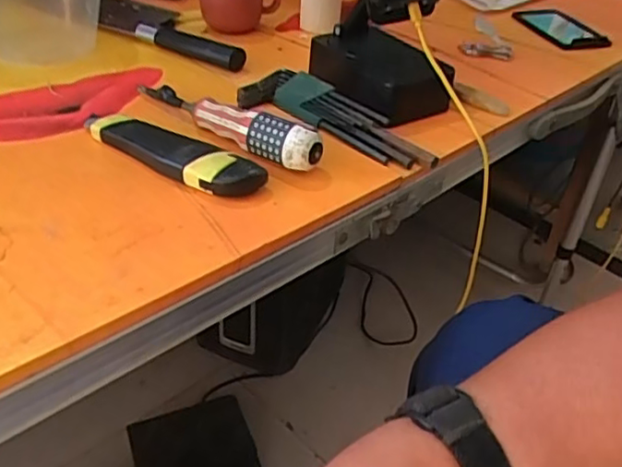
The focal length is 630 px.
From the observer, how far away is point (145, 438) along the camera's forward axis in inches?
29.83

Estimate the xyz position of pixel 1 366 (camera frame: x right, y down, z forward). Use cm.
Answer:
(-14.3, 6.2, 29.0)

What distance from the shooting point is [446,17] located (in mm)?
643

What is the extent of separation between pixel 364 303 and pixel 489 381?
2.648 feet

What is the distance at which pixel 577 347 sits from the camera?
0.289 m

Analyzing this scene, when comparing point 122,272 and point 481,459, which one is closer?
point 481,459

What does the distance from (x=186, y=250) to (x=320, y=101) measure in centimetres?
19.8

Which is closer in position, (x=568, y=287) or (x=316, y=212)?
(x=316, y=212)

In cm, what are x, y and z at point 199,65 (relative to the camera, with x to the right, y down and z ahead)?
(-10.2, -15.4, 57.5)

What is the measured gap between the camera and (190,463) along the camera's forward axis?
76.2cm

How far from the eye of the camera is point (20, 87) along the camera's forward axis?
0.530 m

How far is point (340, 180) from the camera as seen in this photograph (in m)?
0.447

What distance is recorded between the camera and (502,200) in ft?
4.170

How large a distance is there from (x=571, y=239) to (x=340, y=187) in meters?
0.731

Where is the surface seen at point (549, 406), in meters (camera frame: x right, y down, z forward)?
(0.103, 0.075, 0.271)

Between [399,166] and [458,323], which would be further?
[399,166]

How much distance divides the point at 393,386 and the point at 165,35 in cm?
63.1

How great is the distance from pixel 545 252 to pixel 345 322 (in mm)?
460

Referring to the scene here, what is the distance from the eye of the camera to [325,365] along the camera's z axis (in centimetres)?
99.3

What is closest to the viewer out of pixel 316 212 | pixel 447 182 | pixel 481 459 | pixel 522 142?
pixel 481 459

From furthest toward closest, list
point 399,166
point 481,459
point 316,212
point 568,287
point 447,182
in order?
point 568,287 → point 447,182 → point 399,166 → point 316,212 → point 481,459

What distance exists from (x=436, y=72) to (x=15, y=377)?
14.51 inches

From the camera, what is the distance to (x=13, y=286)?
1.095 feet
